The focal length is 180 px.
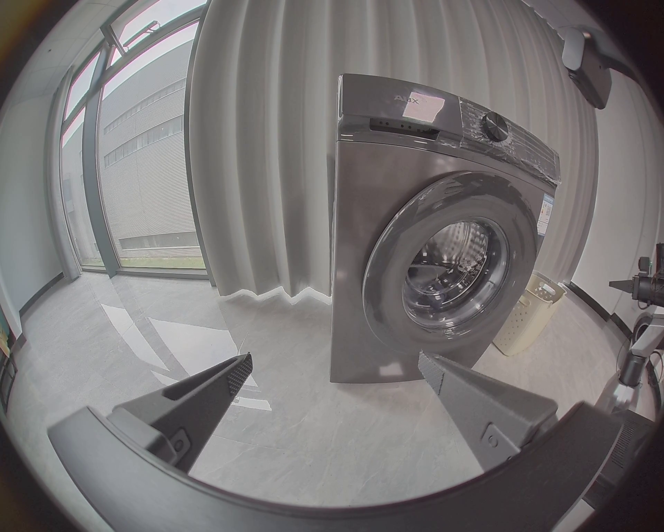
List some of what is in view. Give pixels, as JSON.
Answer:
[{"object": "glass", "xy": [456, 274]}]

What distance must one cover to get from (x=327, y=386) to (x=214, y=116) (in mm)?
1223

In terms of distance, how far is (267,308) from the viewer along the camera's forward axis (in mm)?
938

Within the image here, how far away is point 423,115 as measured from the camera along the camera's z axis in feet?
0.70

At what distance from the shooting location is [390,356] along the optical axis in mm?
486

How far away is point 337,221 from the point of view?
312mm

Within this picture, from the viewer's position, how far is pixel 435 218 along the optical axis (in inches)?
12.04

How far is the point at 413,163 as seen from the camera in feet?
0.84

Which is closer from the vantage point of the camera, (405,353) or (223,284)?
(405,353)

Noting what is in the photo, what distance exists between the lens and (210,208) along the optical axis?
2.526 ft

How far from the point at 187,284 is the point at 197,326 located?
530 mm

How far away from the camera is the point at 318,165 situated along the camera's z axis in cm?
71.0

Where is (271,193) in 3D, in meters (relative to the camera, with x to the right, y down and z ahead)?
(-0.282, -0.335, 0.785)

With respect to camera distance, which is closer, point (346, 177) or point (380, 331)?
point (346, 177)

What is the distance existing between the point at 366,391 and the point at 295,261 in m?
0.67

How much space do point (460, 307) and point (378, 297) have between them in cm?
30.6

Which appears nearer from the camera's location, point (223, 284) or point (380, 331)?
point (380, 331)

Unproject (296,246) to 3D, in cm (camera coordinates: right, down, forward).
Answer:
(-17.7, -9.5, 89.0)
